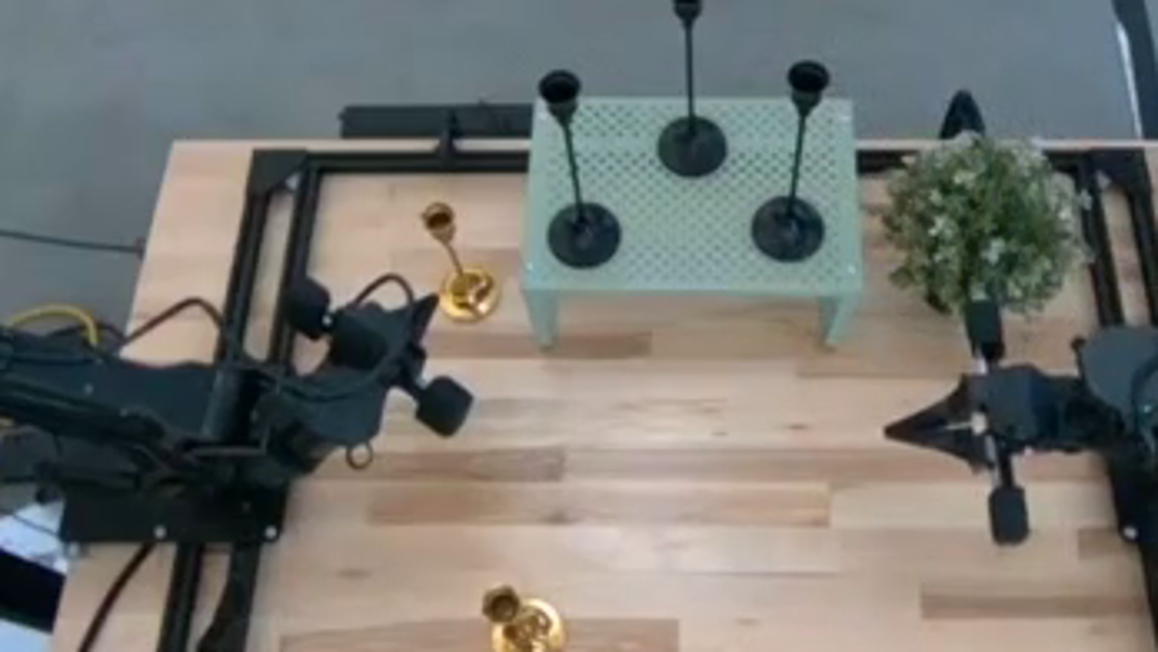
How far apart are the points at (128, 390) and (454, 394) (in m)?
0.250
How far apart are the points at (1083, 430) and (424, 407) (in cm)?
53.7
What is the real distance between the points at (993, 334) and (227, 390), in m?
0.610
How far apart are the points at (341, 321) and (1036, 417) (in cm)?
54.2
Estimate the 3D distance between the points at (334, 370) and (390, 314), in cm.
8.1
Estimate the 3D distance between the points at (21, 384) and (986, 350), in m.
0.741
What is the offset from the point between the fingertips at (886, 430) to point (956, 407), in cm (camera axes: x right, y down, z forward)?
4.8, -2.2, -3.3
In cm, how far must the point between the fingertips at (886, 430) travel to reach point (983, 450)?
8.0
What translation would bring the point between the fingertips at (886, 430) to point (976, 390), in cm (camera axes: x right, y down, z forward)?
6.4, -3.5, -3.4
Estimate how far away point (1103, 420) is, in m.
0.793
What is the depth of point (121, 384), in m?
0.819
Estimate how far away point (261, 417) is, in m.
0.807
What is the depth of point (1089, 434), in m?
0.800
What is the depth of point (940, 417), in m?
0.850
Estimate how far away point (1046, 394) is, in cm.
79.6
